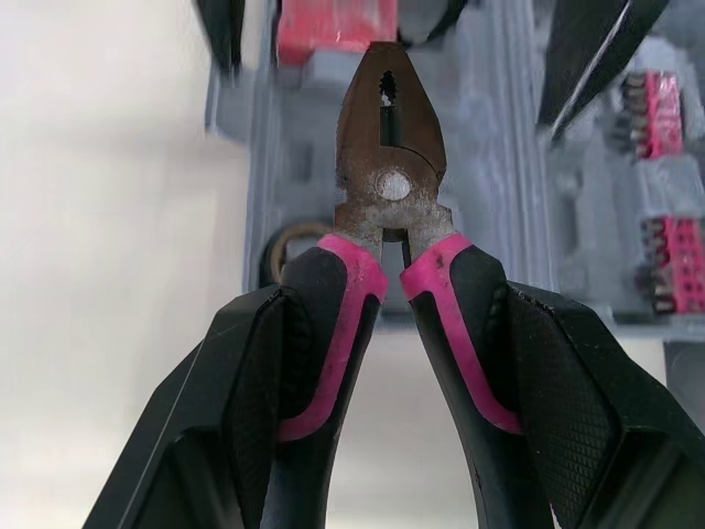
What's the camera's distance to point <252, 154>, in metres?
0.194
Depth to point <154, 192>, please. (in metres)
0.202
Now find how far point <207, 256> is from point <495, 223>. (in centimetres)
13.4
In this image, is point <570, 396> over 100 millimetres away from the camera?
No
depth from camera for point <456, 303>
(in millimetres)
89
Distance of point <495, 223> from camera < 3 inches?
No
